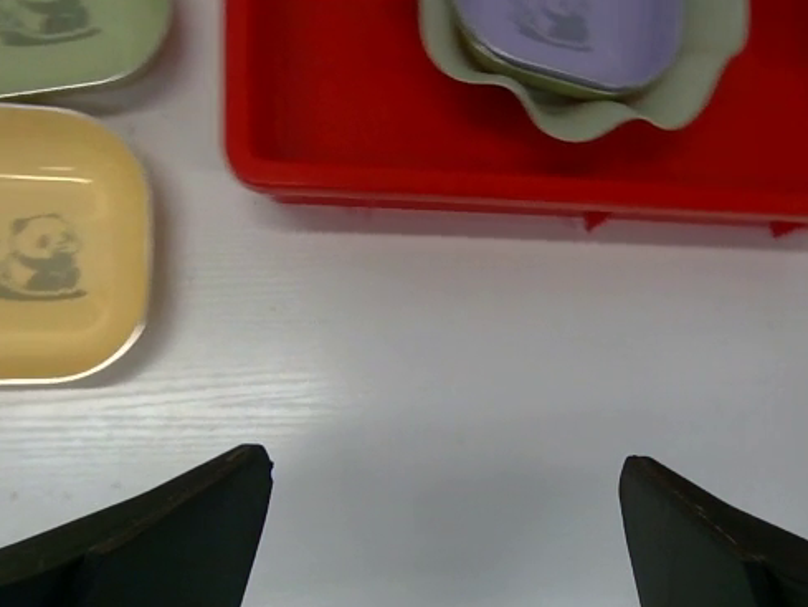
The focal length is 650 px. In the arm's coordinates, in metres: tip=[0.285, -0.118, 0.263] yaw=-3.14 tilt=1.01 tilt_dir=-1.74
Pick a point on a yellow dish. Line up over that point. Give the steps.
Yellow dish: at (43, 194)
Going straight down, the gripper lands at: (351, 461)
Offset right in the image ≈ -0.175 m
Offset up in the image ≈ 0.145 m
Image right, in the arm's axes = (cos(yaw), sin(yaw)) = (cos(-3.14), sin(-3.14)) = (-1.000, -0.002)
Image up, in the arm's axes = (-sin(yaw), cos(yaw)) = (0.002, -1.000)
Move = offset right × image right + offset up × image up = -0.175 × (-1.000, -0.002) + 0.145 × (0.002, -1.000) = (0.175, -0.145) m
New position = tip + move = (0.285, -0.118) + (0.175, -0.145) = (0.460, -0.263) m
Length of the move = √(0.175² + (-0.145)²) = 0.227 m
Lined up before the move (within 0.02 m)? 0.227 ≥ 0.02, so no
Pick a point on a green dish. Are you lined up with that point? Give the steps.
Green dish: at (10, 42)
Going straight down, the gripper lands at: (351, 461)
Offset right in the image ≈ -0.197 m
Offset up in the image ≈ 0.230 m
Image right, in the arm's axes = (cos(yaw), sin(yaw)) = (cos(-3.14), sin(-3.14)) = (-1.000, -0.002)
Image up, in the arm's axes = (-sin(yaw), cos(yaw)) = (0.002, -1.000)
Move = offset right × image right + offset up × image up = -0.197 × (-1.000, -0.002) + 0.230 × (0.002, -1.000) = (0.197, -0.230) m
New position = tip + move = (0.285, -0.118) + (0.197, -0.230) = (0.482, -0.348) m
Length of the move = √(0.197² + (-0.230)²) = 0.303 m
Lined up (within 0.02 m)? 0.303 ≥ 0.02, so no
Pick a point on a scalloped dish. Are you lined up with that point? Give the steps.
Scalloped dish: at (674, 100)
Going straight down, the gripper lands at: (351, 461)
Offset right in the image ≈ 0.181 m
Offset up in the image ≈ 0.220 m
Image right, in the arm's axes = (cos(yaw), sin(yaw)) = (cos(-3.14), sin(-3.14)) = (-1.000, -0.002)
Image up, in the arm's axes = (-sin(yaw), cos(yaw)) = (0.002, -1.000)
Move = offset right × image right + offset up × image up = 0.181 × (-1.000, -0.002) + 0.220 × (0.002, -1.000) = (-0.181, -0.220) m
New position = tip + move = (0.285, -0.118) + (-0.181, -0.220) = (0.104, -0.338) m
Length of the move = √((-0.181)² + (-0.220)²) = 0.285 m
Lined up (within 0.02 m)? 0.285 ≥ 0.02, so no
